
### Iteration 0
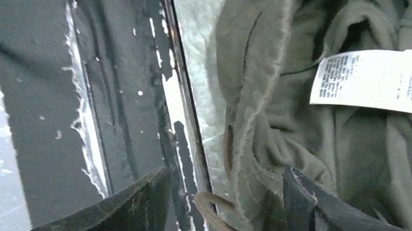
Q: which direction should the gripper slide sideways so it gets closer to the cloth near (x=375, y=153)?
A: right
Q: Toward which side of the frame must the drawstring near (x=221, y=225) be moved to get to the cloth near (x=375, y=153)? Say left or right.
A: right
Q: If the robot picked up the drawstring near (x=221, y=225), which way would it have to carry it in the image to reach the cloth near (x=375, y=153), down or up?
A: up

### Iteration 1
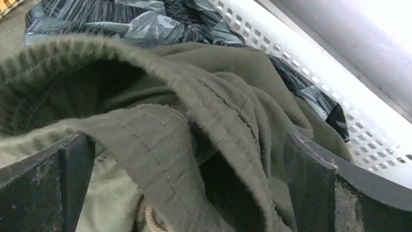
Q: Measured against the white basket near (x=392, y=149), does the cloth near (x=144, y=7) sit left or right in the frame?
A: left
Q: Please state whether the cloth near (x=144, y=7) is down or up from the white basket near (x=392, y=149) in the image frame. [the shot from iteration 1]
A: up
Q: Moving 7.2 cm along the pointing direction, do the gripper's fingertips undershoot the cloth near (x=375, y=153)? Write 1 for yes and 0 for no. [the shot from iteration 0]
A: 0
